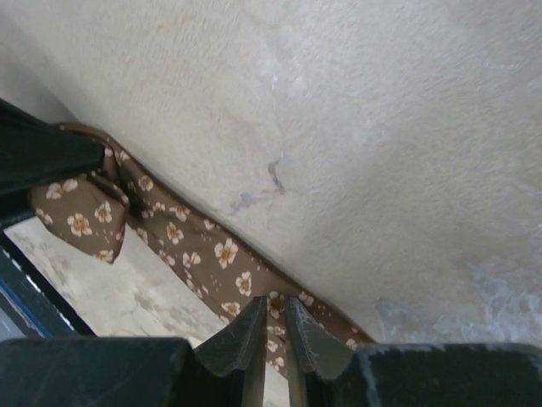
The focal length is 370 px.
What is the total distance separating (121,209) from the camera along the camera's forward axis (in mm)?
164

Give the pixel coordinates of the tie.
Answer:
(201, 255)

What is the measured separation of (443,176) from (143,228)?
14.7 cm

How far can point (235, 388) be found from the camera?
8.0 cm

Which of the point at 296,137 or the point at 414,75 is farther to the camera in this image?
the point at 296,137

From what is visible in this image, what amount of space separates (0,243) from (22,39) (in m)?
0.22

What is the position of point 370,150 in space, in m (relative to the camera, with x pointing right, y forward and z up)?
(0.032, 0.116, 0.017)

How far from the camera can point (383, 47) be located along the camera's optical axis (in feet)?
0.33

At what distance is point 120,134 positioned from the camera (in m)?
0.18

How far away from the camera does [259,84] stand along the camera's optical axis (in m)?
0.13

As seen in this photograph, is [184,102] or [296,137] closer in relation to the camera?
[296,137]

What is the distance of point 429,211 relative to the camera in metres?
0.11

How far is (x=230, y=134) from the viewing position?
143 millimetres

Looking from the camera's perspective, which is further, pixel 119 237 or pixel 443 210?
pixel 119 237

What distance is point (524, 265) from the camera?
0.11 m

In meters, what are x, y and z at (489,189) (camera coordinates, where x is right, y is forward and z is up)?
(0.062, 0.103, 0.004)

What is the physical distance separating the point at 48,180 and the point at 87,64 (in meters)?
0.06

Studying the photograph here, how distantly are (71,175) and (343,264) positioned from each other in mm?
127
